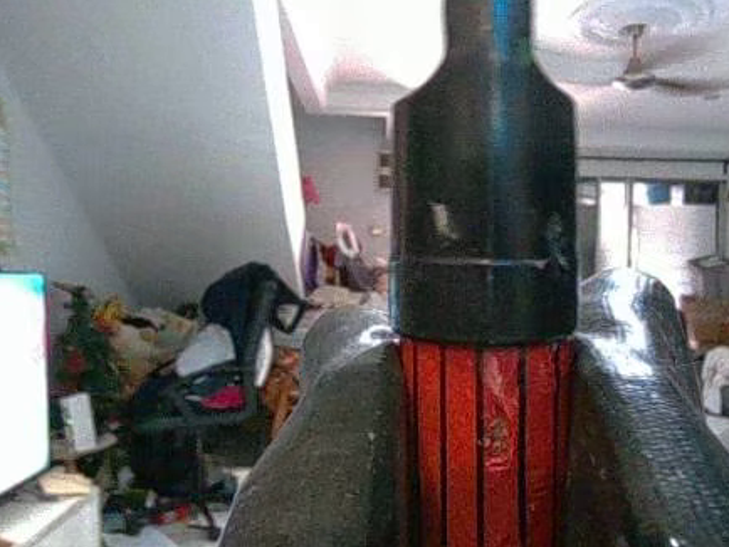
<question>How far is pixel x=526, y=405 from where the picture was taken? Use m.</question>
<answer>0.072 metres</answer>
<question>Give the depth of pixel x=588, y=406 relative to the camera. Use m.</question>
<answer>0.069 metres</answer>
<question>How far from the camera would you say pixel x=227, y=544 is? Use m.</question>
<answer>0.059 metres</answer>
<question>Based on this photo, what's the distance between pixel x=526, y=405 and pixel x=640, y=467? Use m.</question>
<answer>0.017 metres</answer>
